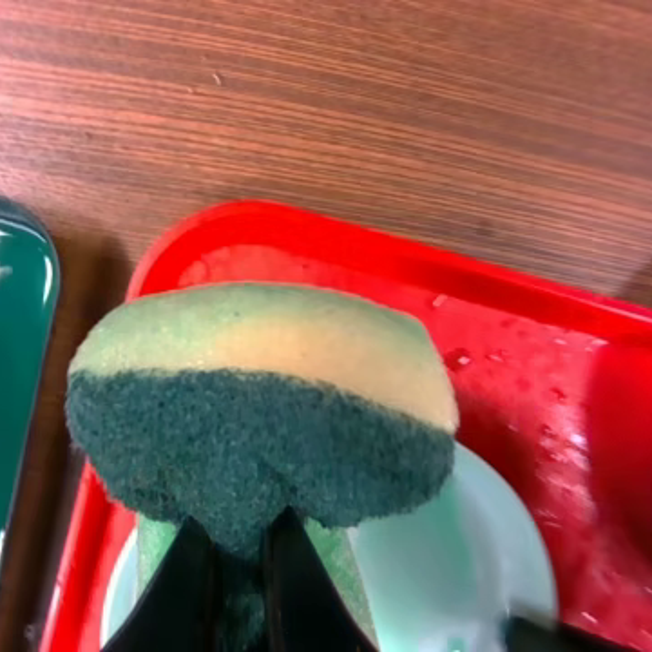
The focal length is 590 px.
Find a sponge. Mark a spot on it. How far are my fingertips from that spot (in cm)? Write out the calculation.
Where the fingertips would meet: at (240, 535), depth ≈ 9.5 cm
Sponge: at (263, 395), depth ≈ 7.9 cm
Ahead = object depth - fingertip depth = 7.9 - 9.5 = -1.6 cm
Right of the fingertips ≈ 0.3 cm
Down from the fingertips ≈ -2.4 cm
Distance = √(ahead² + right² + down²) = √((-1.6)² + 0.3² + (-2.4)²) = 2.9 cm
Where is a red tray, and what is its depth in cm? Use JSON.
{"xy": [576, 364], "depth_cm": 25.4}
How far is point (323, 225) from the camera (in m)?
0.224
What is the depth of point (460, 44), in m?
0.238
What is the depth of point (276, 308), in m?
0.086
